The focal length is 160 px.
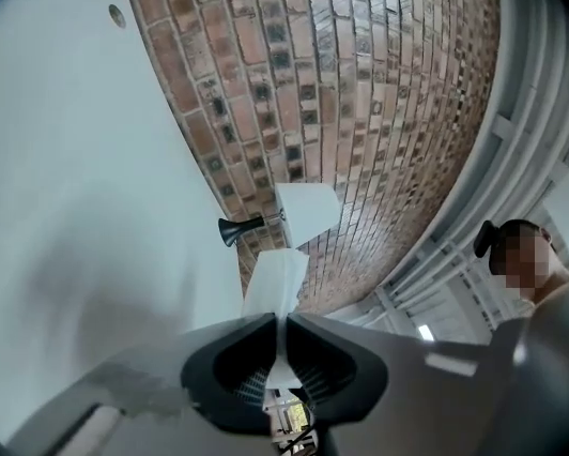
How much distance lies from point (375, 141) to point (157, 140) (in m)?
0.661

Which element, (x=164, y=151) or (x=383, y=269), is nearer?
(x=164, y=151)

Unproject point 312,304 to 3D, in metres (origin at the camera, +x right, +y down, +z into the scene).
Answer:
(0.363, 0.961, 1.913)

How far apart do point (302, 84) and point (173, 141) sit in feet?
1.134

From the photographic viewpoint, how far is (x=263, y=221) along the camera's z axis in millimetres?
503

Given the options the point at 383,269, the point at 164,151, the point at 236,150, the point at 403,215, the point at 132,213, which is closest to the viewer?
the point at 132,213

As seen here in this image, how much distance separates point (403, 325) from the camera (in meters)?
2.182

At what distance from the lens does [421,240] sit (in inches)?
55.07

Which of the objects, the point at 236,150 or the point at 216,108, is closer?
the point at 216,108

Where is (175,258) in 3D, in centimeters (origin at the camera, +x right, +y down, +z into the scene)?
(-16.0, 4.4, 20.8)

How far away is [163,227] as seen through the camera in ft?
0.649

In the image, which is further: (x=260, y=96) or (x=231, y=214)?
(x=231, y=214)

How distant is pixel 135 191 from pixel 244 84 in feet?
1.148

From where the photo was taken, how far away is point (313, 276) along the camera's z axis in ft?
4.077

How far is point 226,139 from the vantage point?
15.60 inches

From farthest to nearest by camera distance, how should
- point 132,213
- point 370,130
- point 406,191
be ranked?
point 406,191 > point 370,130 > point 132,213

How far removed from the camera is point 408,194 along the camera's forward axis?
82.5cm

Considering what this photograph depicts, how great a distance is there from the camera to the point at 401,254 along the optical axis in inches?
62.99

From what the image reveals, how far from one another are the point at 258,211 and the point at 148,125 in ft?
1.474

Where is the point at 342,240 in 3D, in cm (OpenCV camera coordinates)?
(35.4, 7.4, 95.8)

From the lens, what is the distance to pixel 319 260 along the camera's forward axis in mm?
1058

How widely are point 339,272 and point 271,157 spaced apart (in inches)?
46.21

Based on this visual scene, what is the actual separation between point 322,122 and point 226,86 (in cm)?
28.3
